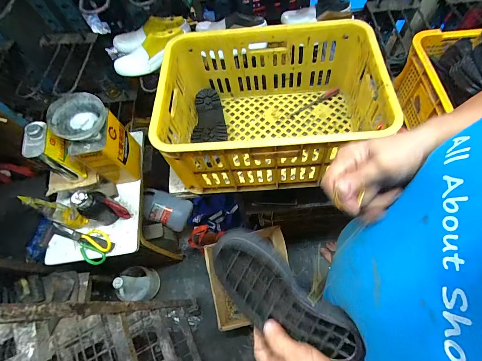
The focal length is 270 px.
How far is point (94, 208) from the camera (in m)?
0.82
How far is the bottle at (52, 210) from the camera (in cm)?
81.9
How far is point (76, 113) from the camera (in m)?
0.79
